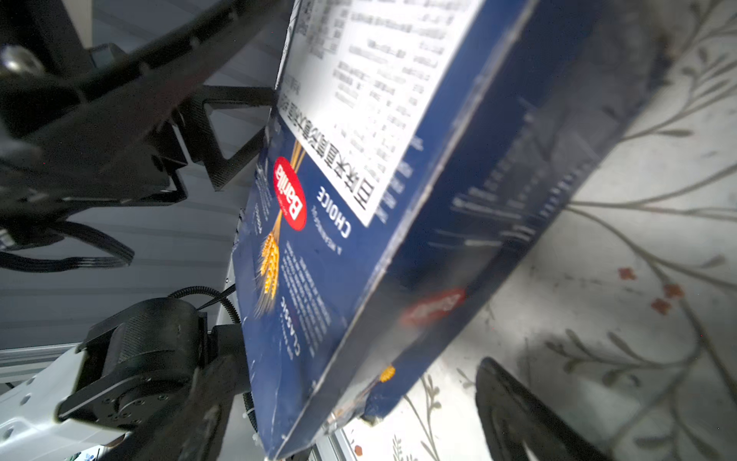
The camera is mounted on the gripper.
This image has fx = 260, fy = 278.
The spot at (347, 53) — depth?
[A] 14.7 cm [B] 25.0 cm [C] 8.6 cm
C
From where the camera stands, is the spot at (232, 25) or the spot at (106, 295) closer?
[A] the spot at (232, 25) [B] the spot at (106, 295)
A
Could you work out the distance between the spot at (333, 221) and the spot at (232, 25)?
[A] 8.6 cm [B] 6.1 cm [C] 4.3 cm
B
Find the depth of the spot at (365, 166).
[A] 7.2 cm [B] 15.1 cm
A
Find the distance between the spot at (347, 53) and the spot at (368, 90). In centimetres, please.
2.2 cm
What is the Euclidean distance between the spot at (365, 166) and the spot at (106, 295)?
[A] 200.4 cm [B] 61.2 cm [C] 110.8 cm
B
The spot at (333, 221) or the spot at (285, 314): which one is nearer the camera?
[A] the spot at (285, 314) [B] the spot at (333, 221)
B
